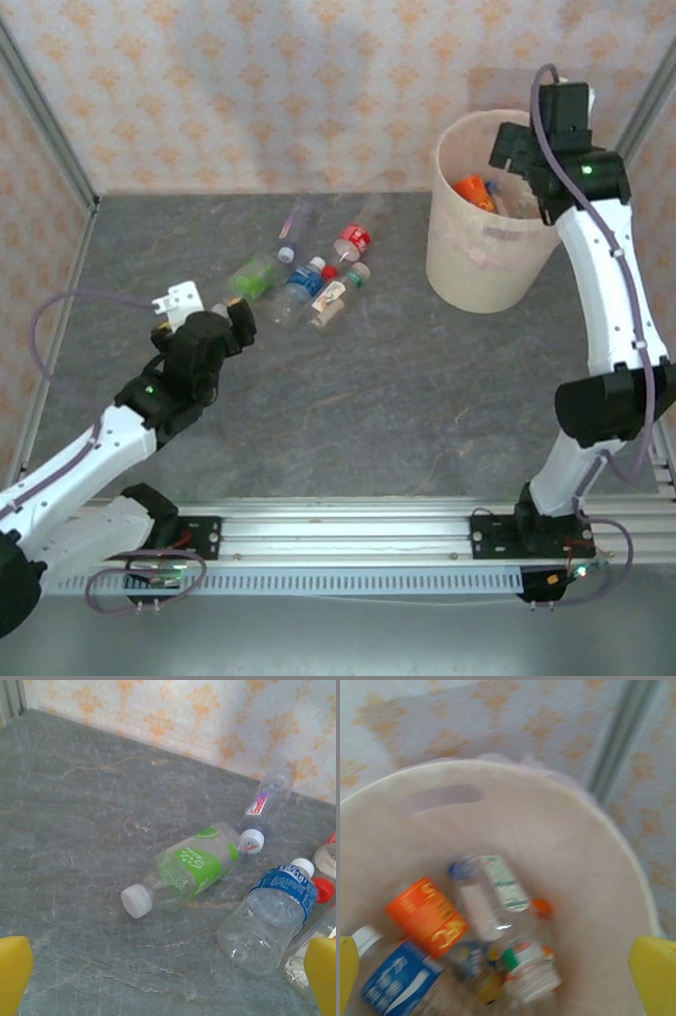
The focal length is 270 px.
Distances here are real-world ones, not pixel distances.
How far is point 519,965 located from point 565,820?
0.469ft

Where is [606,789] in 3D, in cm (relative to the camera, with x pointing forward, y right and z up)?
(53.6, 18.9, 11.3)

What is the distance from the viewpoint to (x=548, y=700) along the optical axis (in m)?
0.37

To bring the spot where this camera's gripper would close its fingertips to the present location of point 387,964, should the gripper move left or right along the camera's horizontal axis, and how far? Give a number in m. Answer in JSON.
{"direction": "left", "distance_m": 0.102}

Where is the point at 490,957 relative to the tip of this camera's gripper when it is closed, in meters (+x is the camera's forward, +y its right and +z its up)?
(0.228, -0.016, -0.095)

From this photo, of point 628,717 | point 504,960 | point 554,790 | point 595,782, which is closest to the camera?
point 554,790

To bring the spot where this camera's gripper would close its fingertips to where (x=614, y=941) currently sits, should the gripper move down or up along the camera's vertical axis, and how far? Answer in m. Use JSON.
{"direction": "down", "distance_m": 0.036}

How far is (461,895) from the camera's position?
0.34 metres

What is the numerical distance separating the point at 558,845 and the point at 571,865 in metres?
0.02

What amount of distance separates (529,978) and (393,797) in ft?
0.69

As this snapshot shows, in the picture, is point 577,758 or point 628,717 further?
point 577,758

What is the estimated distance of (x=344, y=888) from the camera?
24.4 centimetres

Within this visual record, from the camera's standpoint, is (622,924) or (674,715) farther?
(674,715)

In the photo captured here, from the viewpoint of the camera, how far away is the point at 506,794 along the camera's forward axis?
0.864 ft

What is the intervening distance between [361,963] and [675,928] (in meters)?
0.49

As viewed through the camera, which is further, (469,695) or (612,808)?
(612,808)

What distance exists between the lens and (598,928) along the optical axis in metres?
0.24

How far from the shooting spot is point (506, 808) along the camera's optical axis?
0.28m

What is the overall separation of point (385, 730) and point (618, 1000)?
0.36 metres

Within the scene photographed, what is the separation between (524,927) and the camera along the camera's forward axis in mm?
296

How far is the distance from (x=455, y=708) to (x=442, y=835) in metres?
0.16

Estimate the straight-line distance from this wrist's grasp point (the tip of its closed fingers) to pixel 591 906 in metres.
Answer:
0.18

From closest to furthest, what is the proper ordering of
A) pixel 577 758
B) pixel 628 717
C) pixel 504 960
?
pixel 504 960
pixel 628 717
pixel 577 758

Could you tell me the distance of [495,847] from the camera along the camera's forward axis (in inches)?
13.35

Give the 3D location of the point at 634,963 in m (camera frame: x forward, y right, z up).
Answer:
(0.095, 0.043, -0.039)

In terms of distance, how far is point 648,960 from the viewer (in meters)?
0.09

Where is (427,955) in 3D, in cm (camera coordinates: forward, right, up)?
(26.6, -8.0, -10.6)
